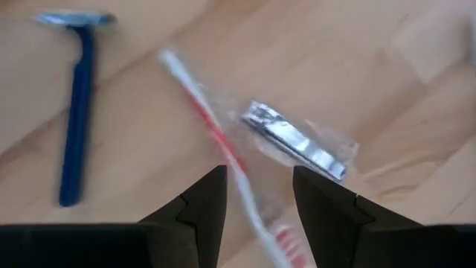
the blue razor seen at x=74, y=112 vertical offset from gripper line, gripper frame:
up: 21 millimetres
wrist cam up-down from the tool axis to the wrapped nail clipper seen at x=293, y=141:
up: 2 millimetres
hand move to the red-and-white toothbrush seen at x=224, y=141:
left: 20 millimetres / up: 1 millimetre / forward: 45 millimetres
left/right shift for the wrapped nail clipper seen at x=293, y=141:
right: 22 millimetres
end effector lateral offset to the blue razor seen at x=74, y=112:
left: 107 millimetres
